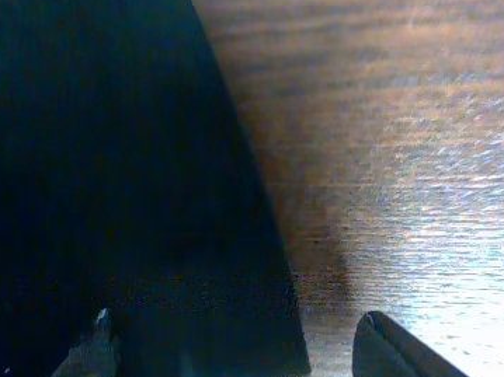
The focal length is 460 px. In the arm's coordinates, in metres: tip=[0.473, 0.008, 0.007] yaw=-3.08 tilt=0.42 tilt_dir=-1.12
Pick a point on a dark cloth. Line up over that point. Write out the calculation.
Dark cloth: pixel (27, 191)
Spot straight below the gripper: (238, 318)
Offset right in the picture ≈ -0.050 m
Offset up in the picture ≈ 0.028 m
Picture right, in the arm's axes = (cos(yaw), sin(yaw)) = (cos(-3.08), sin(-3.08)) = (-0.998, -0.062)
Picture up, in the arm's axes = (-sin(yaw), cos(yaw)) = (0.062, -0.998)
Move = offset right · picture right + offset up · picture up = -0.050 · (-0.998, -0.062) + 0.028 · (0.062, -0.998) = (0.052, -0.025) m
Goal = tip + move = (0.473, 0.008) + (0.052, -0.025) = (0.525, -0.017) m
Distance to move = √(0.052² + (-0.025)²) = 0.058 m
Lined up before the move (within 0.02 m)? 0.058 ≥ 0.02, so no
